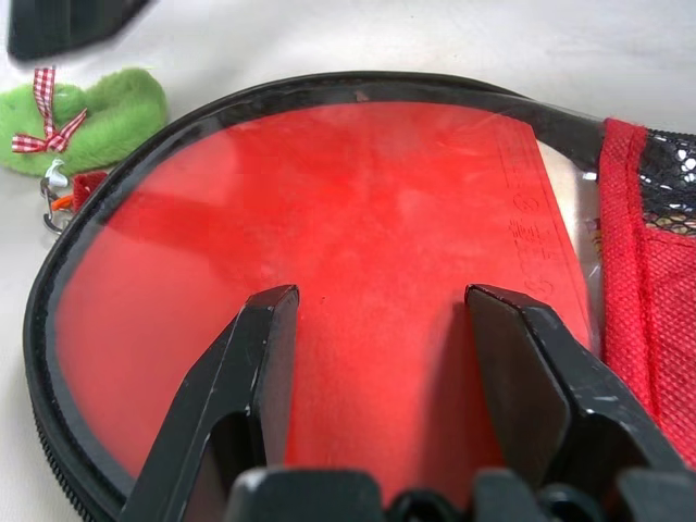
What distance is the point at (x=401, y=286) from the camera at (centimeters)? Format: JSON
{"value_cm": 11.5}
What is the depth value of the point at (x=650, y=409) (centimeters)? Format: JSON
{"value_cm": 8.7}
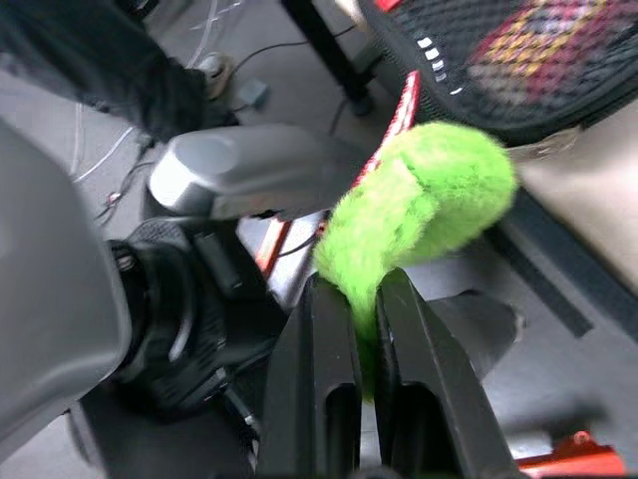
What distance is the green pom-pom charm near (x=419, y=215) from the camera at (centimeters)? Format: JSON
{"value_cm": 8.0}
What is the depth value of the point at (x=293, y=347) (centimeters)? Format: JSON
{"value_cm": 6.8}
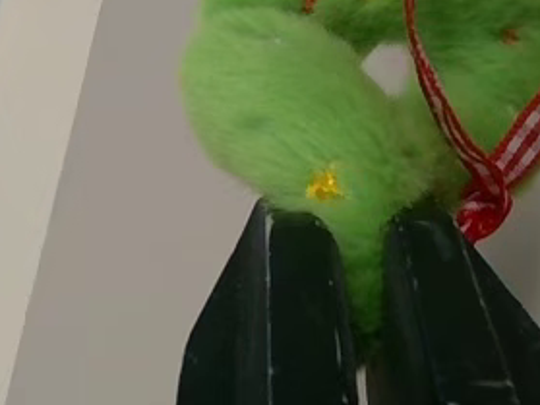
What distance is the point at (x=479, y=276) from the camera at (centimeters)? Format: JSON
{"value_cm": 7.3}
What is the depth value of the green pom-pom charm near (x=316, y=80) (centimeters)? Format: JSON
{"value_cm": 8.6}
